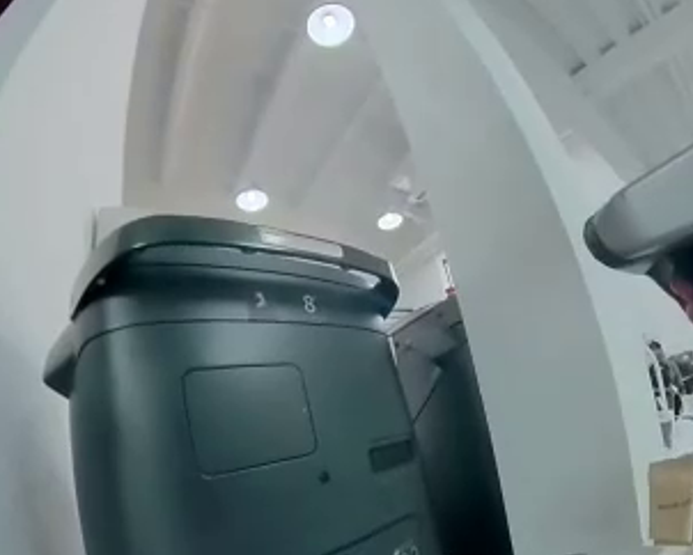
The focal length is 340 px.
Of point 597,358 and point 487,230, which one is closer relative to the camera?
point 597,358

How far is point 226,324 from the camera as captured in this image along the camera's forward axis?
1.394 feet

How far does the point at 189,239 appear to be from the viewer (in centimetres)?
40.1

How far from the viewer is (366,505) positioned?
0.40 metres

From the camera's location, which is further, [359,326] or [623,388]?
[359,326]

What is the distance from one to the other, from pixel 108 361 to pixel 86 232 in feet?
3.71

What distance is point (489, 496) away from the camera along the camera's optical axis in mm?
622

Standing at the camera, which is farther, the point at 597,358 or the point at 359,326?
the point at 359,326

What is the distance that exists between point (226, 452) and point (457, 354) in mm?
595

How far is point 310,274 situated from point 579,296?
1.268 feet

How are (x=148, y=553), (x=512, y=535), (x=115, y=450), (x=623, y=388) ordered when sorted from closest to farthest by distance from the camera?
(x=148, y=553), (x=115, y=450), (x=623, y=388), (x=512, y=535)

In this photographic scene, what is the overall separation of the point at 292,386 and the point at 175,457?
168mm

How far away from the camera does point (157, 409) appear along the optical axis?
0.33m

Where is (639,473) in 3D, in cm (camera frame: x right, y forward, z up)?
(40.6, 32.5, -24.1)

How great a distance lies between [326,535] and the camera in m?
0.34

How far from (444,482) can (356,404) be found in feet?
1.51

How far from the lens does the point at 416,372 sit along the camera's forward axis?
0.88 metres

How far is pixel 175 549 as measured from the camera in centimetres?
26.0

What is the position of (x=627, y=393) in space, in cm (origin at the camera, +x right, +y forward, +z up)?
(39.6, 37.8, -13.8)

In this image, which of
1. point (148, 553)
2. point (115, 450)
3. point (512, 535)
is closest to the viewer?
point (148, 553)

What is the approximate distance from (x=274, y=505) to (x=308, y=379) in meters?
0.17

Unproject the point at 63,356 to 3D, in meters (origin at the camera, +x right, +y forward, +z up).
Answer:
(-0.357, 0.370, -0.074)

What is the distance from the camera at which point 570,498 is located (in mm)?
385
